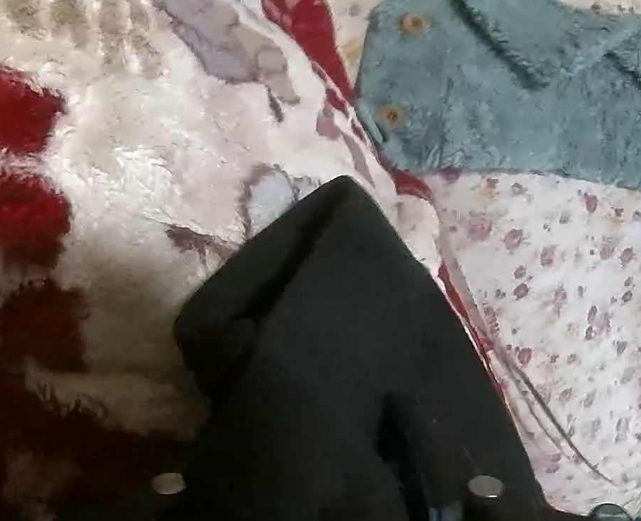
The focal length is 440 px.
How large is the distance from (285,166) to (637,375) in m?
0.743

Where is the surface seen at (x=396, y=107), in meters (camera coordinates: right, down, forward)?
(0.081, -0.166, 0.448)

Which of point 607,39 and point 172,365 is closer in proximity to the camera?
point 172,365

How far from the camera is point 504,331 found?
1.716 ft

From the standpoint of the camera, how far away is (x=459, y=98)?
439 millimetres

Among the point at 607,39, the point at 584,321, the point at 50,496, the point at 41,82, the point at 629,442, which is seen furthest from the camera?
the point at 629,442

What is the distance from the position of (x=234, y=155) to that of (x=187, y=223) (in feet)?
0.150

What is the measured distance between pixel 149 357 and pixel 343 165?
0.195 meters

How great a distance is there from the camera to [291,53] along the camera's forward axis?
0.294m

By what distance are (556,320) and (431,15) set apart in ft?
1.379

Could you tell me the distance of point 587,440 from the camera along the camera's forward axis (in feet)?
1.902

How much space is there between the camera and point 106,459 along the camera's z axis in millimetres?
80

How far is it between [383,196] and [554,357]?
0.404m

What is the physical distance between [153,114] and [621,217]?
618 millimetres

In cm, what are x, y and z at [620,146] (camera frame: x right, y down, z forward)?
(40.9, -16.7, 48.1)

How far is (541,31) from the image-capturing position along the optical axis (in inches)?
16.89

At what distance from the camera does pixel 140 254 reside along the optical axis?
0.111m

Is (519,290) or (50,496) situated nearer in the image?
(50,496)

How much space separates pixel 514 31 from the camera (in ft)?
1.406

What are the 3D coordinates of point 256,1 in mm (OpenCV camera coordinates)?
(-51, -213, 308)

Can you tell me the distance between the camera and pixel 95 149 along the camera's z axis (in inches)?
4.22

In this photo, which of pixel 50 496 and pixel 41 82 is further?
pixel 41 82

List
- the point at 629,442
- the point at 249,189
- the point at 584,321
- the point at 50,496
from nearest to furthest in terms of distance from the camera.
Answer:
the point at 50,496 < the point at 249,189 < the point at 584,321 < the point at 629,442
